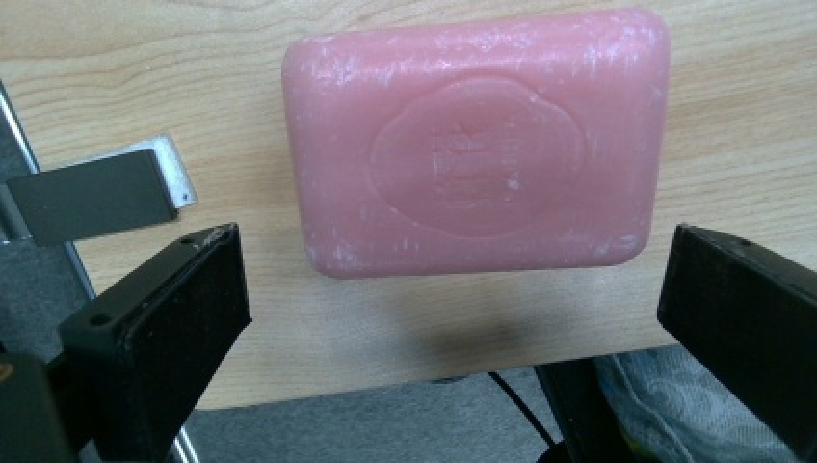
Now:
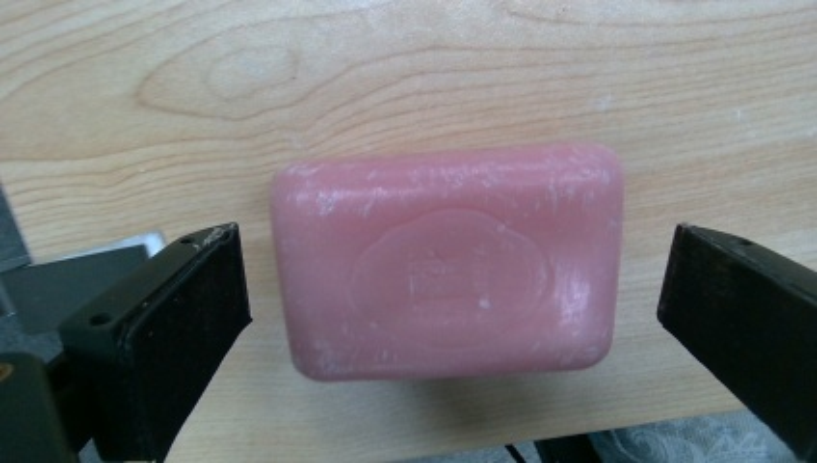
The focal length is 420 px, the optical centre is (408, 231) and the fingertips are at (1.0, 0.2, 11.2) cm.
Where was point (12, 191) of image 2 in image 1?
[15, 94]
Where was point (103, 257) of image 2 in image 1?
[110, 163]
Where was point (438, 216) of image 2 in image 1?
[465, 84]
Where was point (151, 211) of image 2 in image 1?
[158, 113]
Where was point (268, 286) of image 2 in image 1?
[281, 193]
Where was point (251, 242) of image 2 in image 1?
[264, 146]
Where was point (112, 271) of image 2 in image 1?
[120, 177]
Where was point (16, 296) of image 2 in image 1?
[24, 206]
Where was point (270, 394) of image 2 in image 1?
[284, 311]
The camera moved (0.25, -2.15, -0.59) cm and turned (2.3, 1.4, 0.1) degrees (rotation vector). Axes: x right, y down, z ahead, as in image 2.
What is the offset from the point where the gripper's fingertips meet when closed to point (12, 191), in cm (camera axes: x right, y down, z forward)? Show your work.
Match in image 1: (15, 94)
Lens distortion: small
With the camera's turn undone = (15, 94) rotated by (-2.3, -1.4, -0.1) degrees = (0, 110)
Parallax in y = 110 - 191 = -81 px
Pixels from centre = 110 - 231 = -121 px
Depth = (focal length * move down - pixels from centre * move ahead) / parallax = (420 * (-2.15) - (-121) * (-0.59)) / (-81) = (-903 - 71.39) / (-81) = -974.39 / (-81) = 12.0 cm
Right of the camera = (x - centre x) * depth / focal length = (12 - 408) * 12.0 / 420 = -11.3 cm
Down from the camera = (y - centre y) * depth / focal length = (191 - 231) * 12.0 / 420 = -1.1 cm
Offset = (right, down, depth) - fingertips = (-11.3, -1.1, 12.0) - (1.0, 0.2, 11.2) = (-12.3, -1.3, 0.8) cm
Between the fingers? no
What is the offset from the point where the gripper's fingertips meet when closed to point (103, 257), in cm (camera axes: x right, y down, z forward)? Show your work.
Match in image 1: (110, 163)
Lens distortion: small
With the camera's turn undone = (110, 163) rotated by (-2.3, -1.4, -0.1) degrees = (96, 180)
Parallax in y = 180 - 257 = -77 px
Pixels from centre = 180 - 231 = -51 px
Depth = (focal length * move down - pixels from centre * move ahead) / parallax = (420 * (-2.15) - (-51) * (-0.59)) / (-77) = (-903 - 30.09) / (-77) = -933.09 / (-77) = 12.1 cm
Right of the camera = (x - centre x) * depth / focal length = (103 - 408) * 12.1 / 420 = -8.8 cm
Down from the camera = (y - centre y) * depth / focal length = (257 - 231) * 12.1 / 420 = 0.7 cm
Offset = (right, down, depth) - fingertips = (-8.8, 0.7, 12.1) - (1.0, 0.2, 11.2) = (-9.8, 0.5, 0.9) cm
Between the fingers? no
